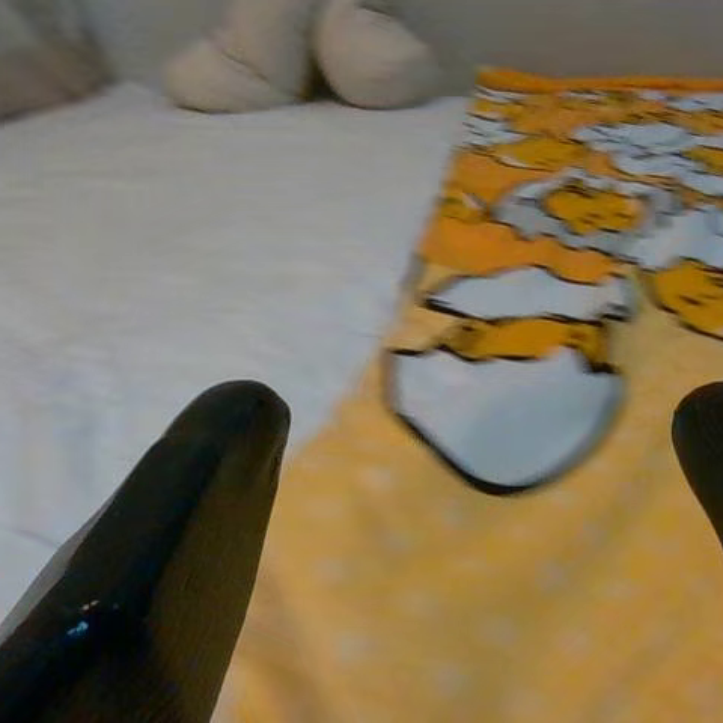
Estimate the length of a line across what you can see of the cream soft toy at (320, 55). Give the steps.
True size ~ 42.2 cm
Edges: (178, 55), (433, 55)
Size in the image = 433 - 178 = 255 px
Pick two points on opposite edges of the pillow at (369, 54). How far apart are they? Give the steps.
True size ~ 18.3 cm
Edges: (317, 54), (431, 54)
Size in the image = 431 - 317 = 114 px
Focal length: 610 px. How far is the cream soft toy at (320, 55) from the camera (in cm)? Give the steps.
Depth = focal length * true size / size in the image = 610 * 42.2 / 255 = 100.9 cm
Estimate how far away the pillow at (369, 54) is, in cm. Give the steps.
Depth = focal length * true size / size in the image = 610 * 18.3 / 114 = 97.9 cm
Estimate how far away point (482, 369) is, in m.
0.326
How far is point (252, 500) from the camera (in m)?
0.085
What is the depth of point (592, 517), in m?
0.250
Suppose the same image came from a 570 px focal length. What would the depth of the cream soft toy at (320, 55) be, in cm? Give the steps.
Depth = focal length * true size / size in the image = 570 * 42.2 / 255 = 94.3 cm
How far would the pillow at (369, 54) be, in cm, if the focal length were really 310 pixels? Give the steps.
Depth = focal length * true size / size in the image = 310 * 18.3 / 114 = 49.8 cm
